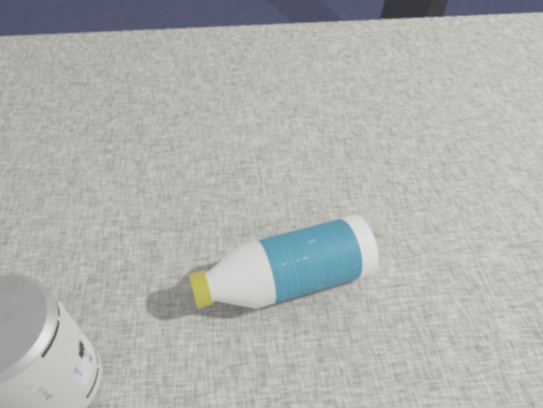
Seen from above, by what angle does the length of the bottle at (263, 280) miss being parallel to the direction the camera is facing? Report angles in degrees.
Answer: 67
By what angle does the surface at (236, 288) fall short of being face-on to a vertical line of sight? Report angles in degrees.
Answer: 54
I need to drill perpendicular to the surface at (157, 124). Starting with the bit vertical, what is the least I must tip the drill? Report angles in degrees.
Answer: 0
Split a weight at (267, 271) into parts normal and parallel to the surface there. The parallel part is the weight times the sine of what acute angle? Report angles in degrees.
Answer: 30
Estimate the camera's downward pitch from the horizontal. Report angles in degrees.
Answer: 49
